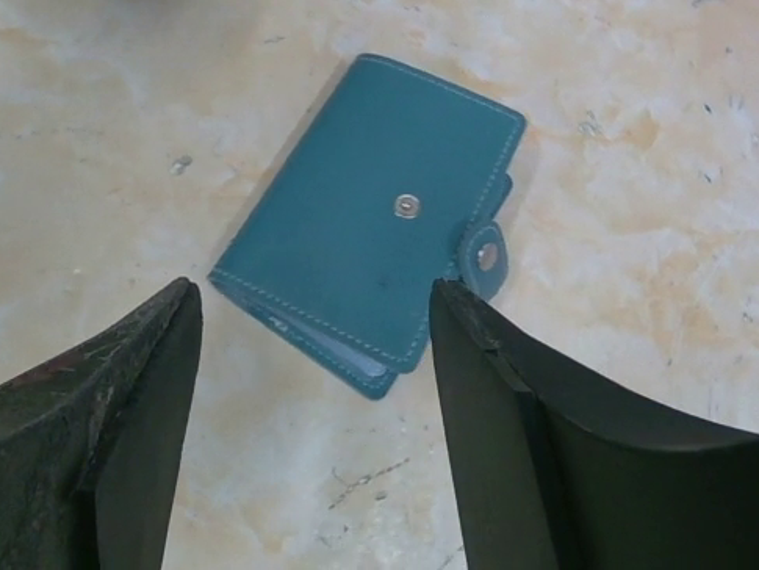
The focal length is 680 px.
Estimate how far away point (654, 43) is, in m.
0.312
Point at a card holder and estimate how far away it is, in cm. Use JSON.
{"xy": [371, 224], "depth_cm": 23.0}
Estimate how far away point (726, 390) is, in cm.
27.0
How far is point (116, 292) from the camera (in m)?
0.238
